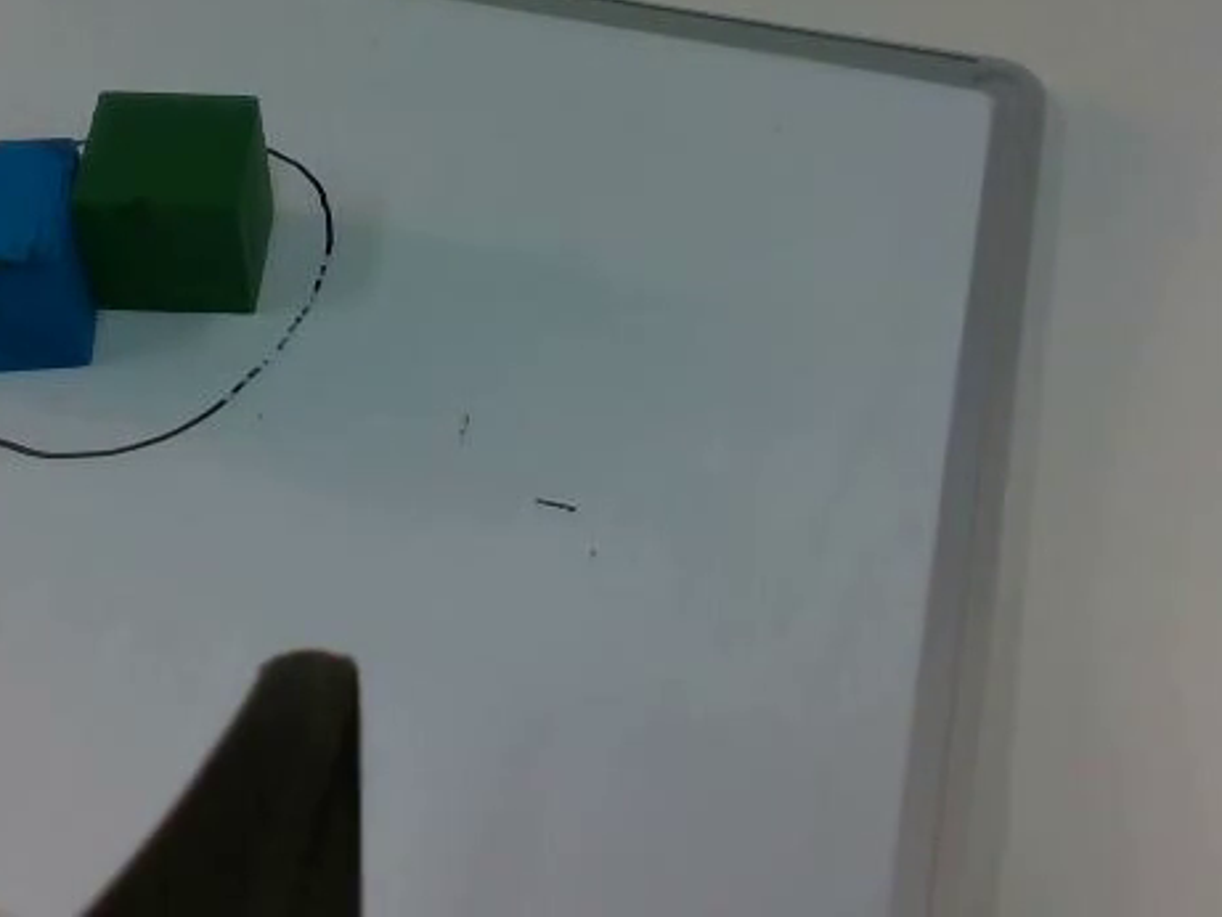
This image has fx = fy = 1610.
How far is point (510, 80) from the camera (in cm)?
57.5
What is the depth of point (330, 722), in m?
0.104
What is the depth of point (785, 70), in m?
0.574
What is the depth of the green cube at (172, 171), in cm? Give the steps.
True span ~ 6.5 cm
Edge pixels: (172, 96), (172, 308)
Span in pixels = 308 - 96 = 212 px
Distance from the camera = focal length * true span / span in pixels = 1610 * 6.5 / 212 = 49.4 cm
